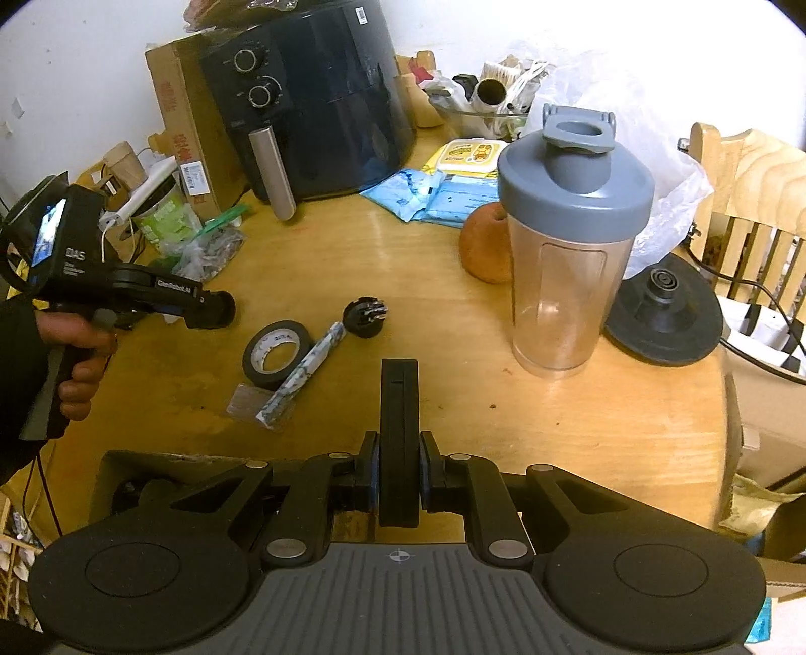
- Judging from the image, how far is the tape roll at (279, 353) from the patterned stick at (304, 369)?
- Looks like 0.059 metres.
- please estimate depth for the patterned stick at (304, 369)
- Depth: 0.326 metres.
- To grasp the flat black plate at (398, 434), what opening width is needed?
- Probably around 0.013 metres.
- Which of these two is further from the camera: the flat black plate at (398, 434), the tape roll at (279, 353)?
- That's the tape roll.
